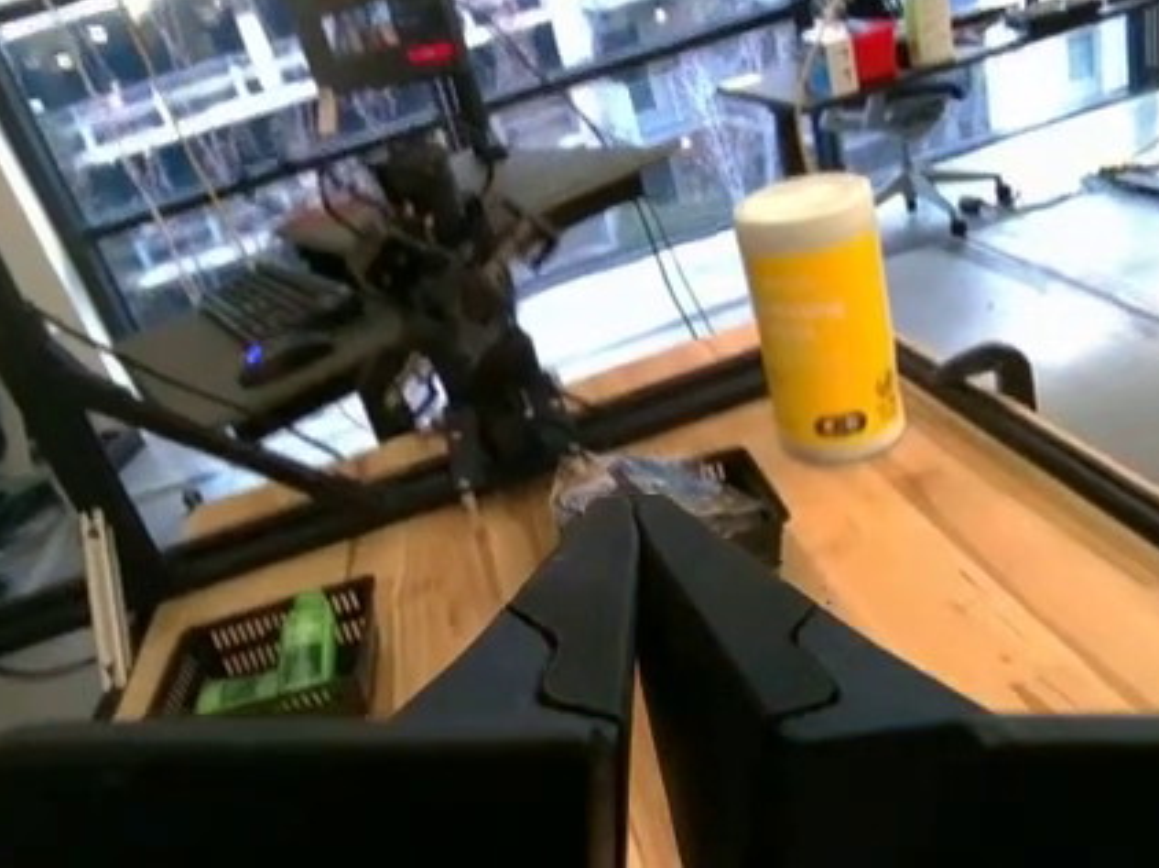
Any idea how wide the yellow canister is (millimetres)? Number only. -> 99
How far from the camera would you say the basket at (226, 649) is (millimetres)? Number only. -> 679
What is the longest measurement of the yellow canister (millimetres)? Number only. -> 226
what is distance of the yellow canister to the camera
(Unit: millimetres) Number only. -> 646
